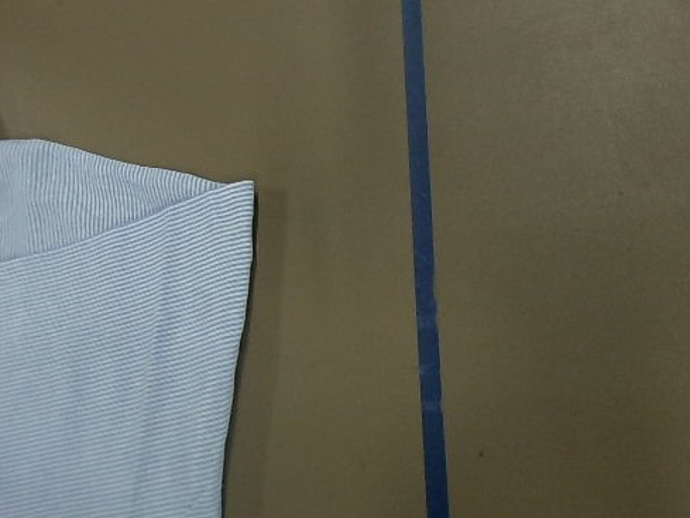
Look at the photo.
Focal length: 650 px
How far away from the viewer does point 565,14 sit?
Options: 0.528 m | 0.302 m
0.302 m
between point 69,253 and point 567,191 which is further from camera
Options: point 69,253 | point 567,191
point 69,253
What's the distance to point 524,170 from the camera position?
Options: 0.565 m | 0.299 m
0.299 m
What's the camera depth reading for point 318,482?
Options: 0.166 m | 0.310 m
0.310 m
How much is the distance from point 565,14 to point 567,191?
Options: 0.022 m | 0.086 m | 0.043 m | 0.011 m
0.086 m
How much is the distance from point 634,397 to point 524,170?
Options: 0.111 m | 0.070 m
0.111 m
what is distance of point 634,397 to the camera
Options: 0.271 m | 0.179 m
0.271 m
